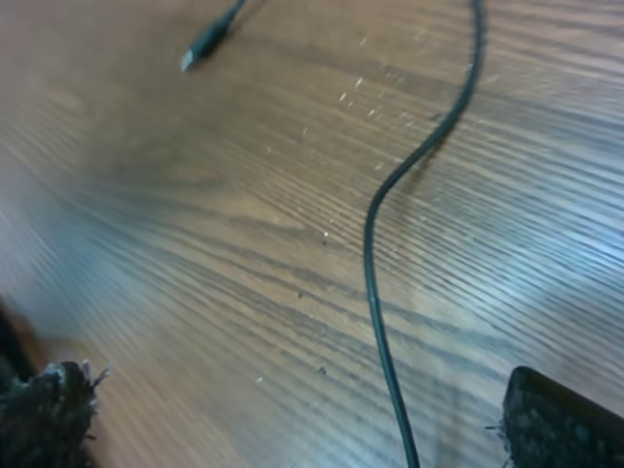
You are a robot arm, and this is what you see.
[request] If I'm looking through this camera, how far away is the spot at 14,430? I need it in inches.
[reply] 2.7 inches
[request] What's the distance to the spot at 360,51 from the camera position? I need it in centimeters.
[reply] 22.0 centimeters
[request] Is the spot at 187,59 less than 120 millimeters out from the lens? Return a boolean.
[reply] False
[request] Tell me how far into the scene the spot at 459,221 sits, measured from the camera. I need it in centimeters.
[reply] 18.1 centimeters
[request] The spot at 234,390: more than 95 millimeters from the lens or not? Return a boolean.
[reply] True
